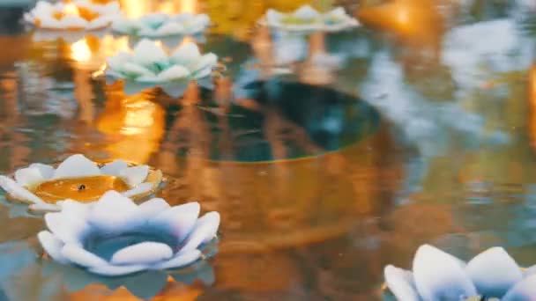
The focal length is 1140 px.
What's the length of the vector from the blue-tinted lotus candle near column 128, row 235 to the white petal near column 142, row 253 in inches? -> Roughly 1.6 in
Which is closer to where the photo was taken from, the white petal near column 142, row 253 or the point at column 518, row 206? -> The white petal near column 142, row 253
The blue-tinted lotus candle near column 128, row 235 — depth in inches? -> Roughly 23.8 in
The point at column 309, row 173 and the point at column 242, row 243: which of them is farther from the lens? -> The point at column 309, row 173
What is the distance between the camera and the point at column 244, row 174 in inches? -> Roughly 28.0 in
how far the point at column 309, row 173 from the point at column 244, row 174
[inches] -> Roughly 1.6 in
The point at column 242, row 243 and the point at column 518, row 206: distance in inches? -> Roughly 6.5 in
